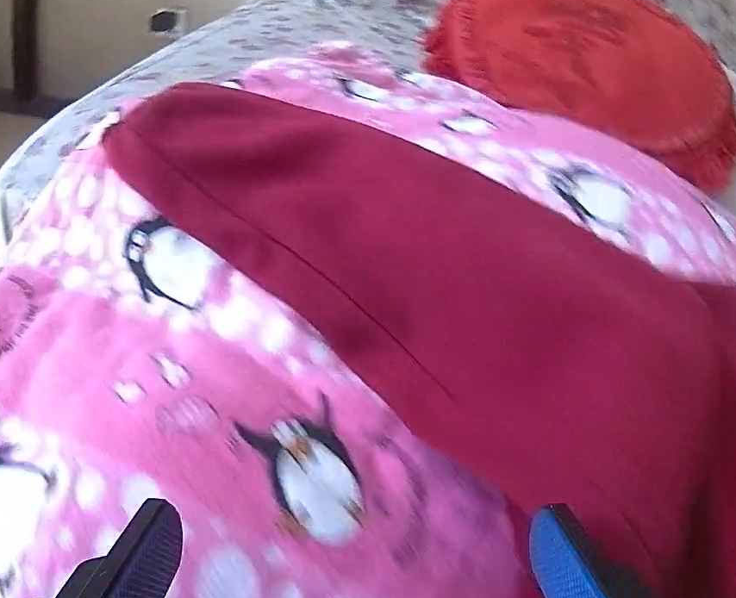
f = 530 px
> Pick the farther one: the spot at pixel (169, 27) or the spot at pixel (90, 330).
The spot at pixel (169, 27).
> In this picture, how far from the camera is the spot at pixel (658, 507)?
Approx. 4.9 inches.
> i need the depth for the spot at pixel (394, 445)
Approx. 7.6 inches.
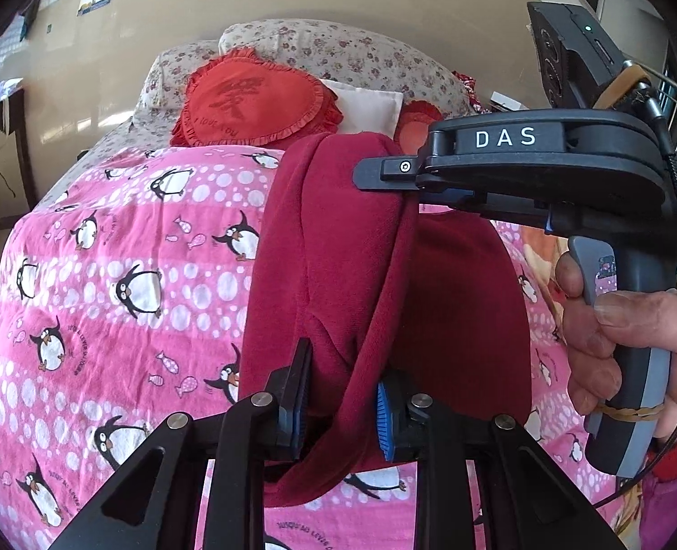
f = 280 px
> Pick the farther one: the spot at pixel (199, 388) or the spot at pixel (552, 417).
The spot at pixel (552, 417).
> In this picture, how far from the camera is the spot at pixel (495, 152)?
Approx. 2.5 inches.
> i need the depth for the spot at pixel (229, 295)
Approx. 8.9 inches.
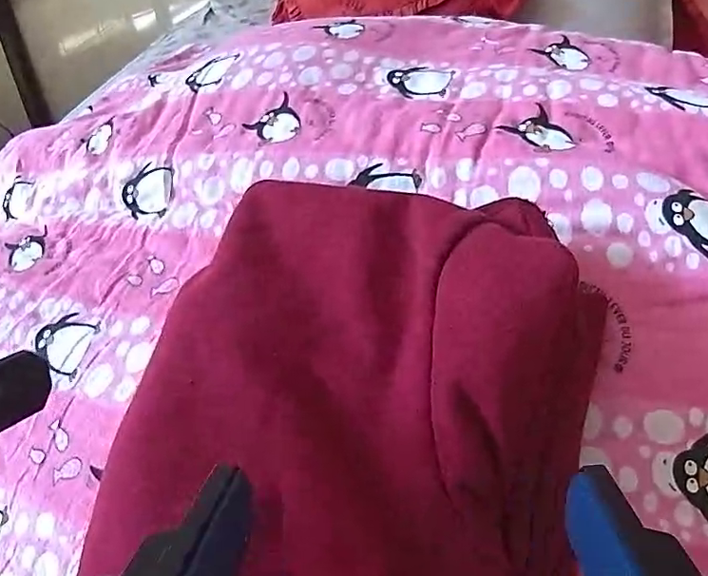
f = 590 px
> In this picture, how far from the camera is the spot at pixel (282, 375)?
Approx. 8.7 inches.
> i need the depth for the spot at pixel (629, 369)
Approx. 9.7 inches.
